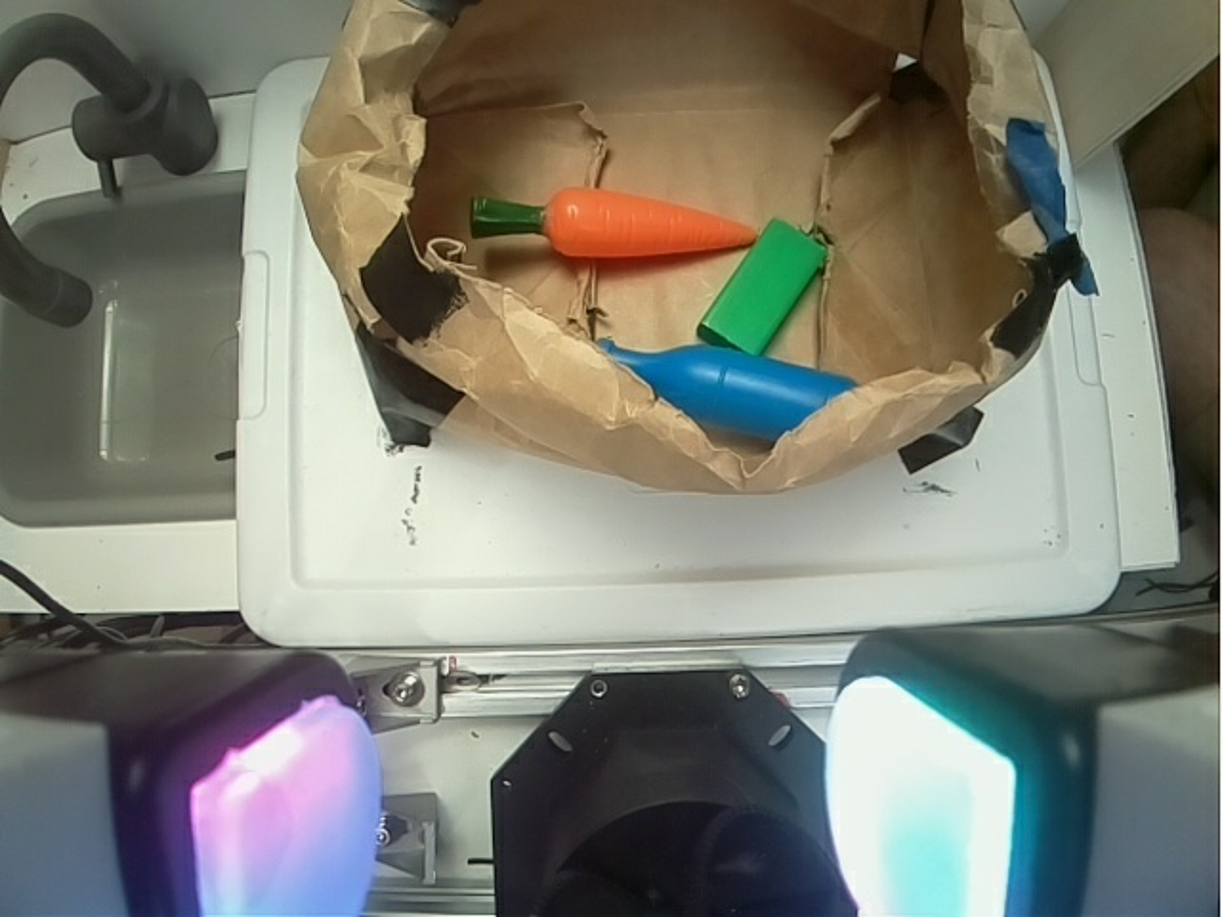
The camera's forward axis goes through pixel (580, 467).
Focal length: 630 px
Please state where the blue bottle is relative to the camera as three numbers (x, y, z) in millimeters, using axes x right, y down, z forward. (67, -33, 259)
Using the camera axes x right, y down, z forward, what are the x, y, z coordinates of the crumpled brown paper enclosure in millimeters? (-6, -20, 171)
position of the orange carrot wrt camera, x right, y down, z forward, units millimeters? (26, -105, 271)
